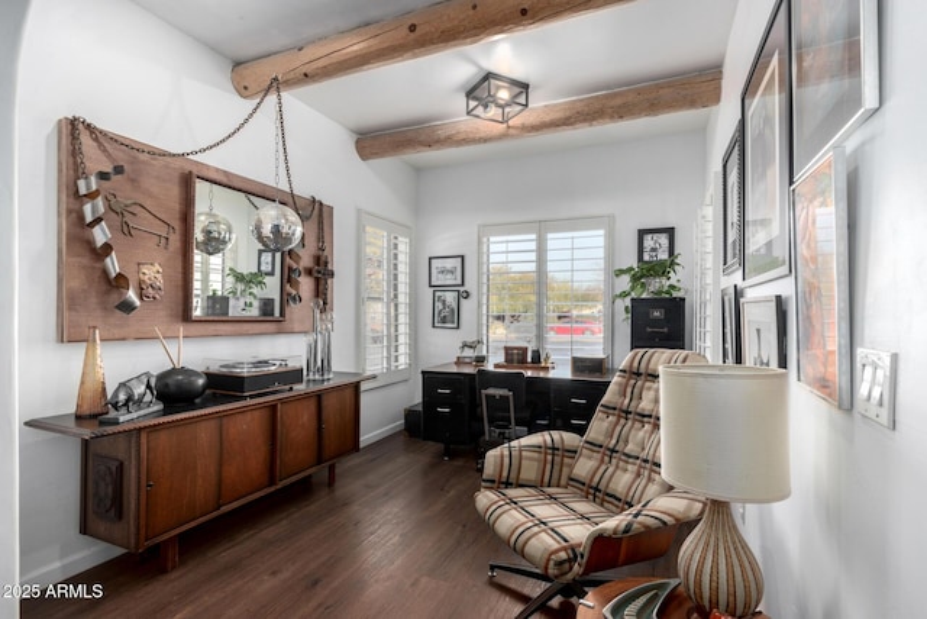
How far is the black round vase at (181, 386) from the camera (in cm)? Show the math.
Edges: (154, 386), (207, 386)
Real size ≈ 27.5 cm
Size in pixels = 207 - 154 = 53 px
Focal length ≈ 470 px
Depth = focal length × real size / size in pixels = 470 × 27.5 / 53 = 243.9 cm
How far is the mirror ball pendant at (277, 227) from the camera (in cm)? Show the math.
Edges: (251, 228), (303, 228)
Real size ≈ 29.9 cm
Size in pixels = 303 - 251 = 52 px
Depth = focal length × real size / size in pixels = 470 × 29.9 / 52 = 270.2 cm
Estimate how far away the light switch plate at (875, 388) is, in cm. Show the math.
Edges: (878, 349), (875, 422)
Real size ≈ 12.4 cm
Size in pixels = √((878 - 875)² + (422 - 349)²) = 73 px
Depth = focal length × real size / size in pixels = 470 × 12.4 / 73 = 79.8 cm
